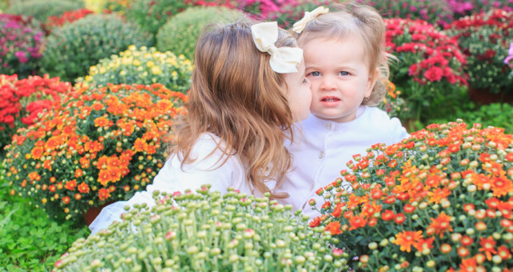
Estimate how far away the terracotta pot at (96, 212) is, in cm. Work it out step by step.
Edges: (86, 225), (113, 200)
Real size ≈ 23.7 cm
Size in pixels = √((113 − 86)² + (225 − 200)²) = 37 px
Focal length ≈ 450 px
Distance = focal length × real size ÷ size in pixels = 450 × 23.7 ÷ 37 = 288.2 cm
